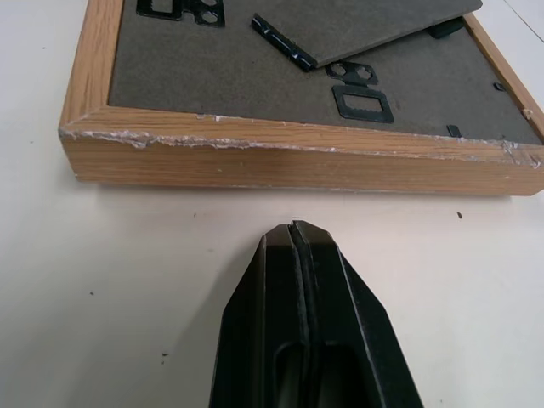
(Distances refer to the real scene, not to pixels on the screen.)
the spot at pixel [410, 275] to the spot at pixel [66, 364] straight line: 10.4 cm
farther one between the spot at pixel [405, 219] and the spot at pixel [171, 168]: The spot at pixel [405, 219]
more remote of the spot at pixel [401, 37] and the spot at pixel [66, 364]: The spot at pixel [401, 37]
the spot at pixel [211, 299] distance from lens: 9.3 cm
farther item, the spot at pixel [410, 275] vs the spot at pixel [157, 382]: The spot at pixel [410, 275]
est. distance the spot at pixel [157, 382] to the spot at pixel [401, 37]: 16.1 cm
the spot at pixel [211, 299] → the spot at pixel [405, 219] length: 7.5 cm
